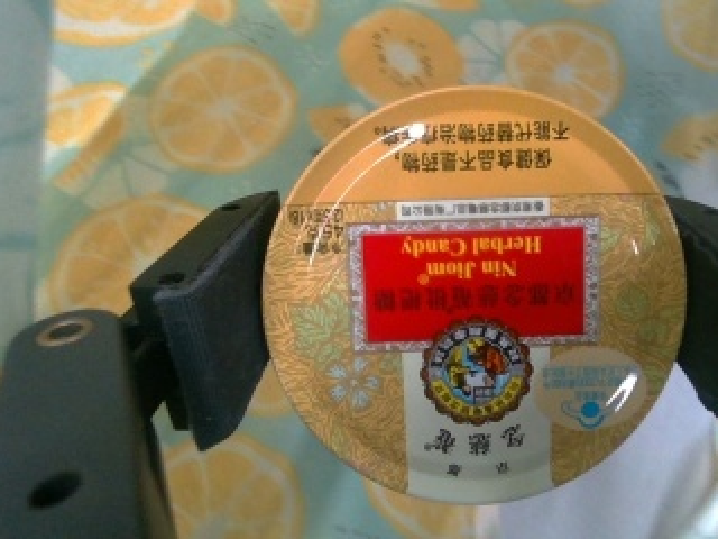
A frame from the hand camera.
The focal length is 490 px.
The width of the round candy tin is 68 mm.
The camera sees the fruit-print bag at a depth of 171 mm.
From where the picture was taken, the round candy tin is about 76 mm away.
